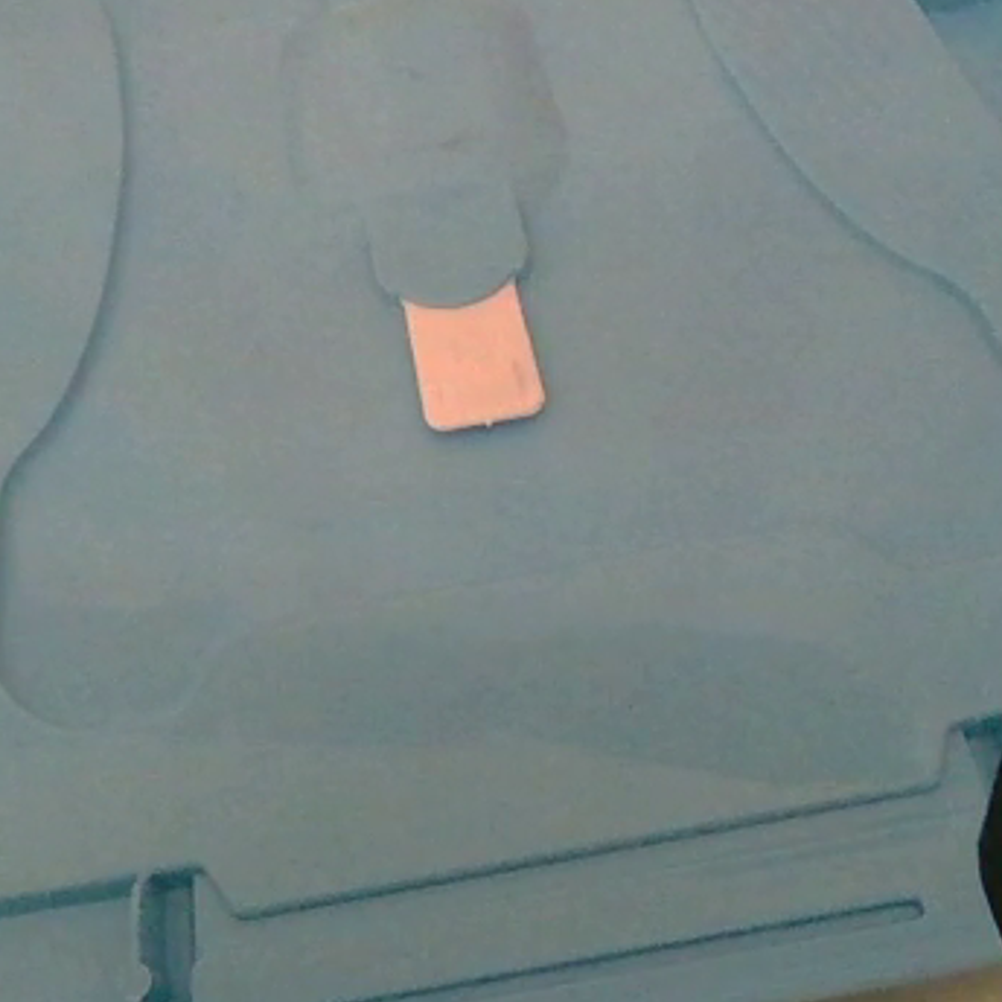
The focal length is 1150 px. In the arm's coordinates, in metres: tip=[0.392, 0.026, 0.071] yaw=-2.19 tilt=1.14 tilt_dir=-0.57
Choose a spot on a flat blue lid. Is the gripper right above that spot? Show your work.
Flat blue lid: at (479, 350)
Going straight down, the gripper lands at: (472, 961)
Error right in the picture ≈ 0.004 m
Error up in the picture ≈ 0.090 m
Picture right, in the arm's axes = (cos(yaw), sin(yaw)) = (cos(-2.19), sin(-2.19)) = (-0.580, -0.814)
Picture up, in the arm's axes = (-sin(yaw), cos(yaw)) = (0.814, -0.580)
Move = error right · picture right + error up · picture up = 0.004 · (-0.580, -0.814) + 0.090 · (0.814, -0.580) = (0.071, -0.055) m
Goal = tip + move = (0.392, 0.026) + (0.071, -0.055) = (0.463, -0.029) m
Distance to move = √(0.071² + (-0.055)²) = 0.090 m
Lined up (within 0.02 m)? 0.090 ≥ 0.02, so no
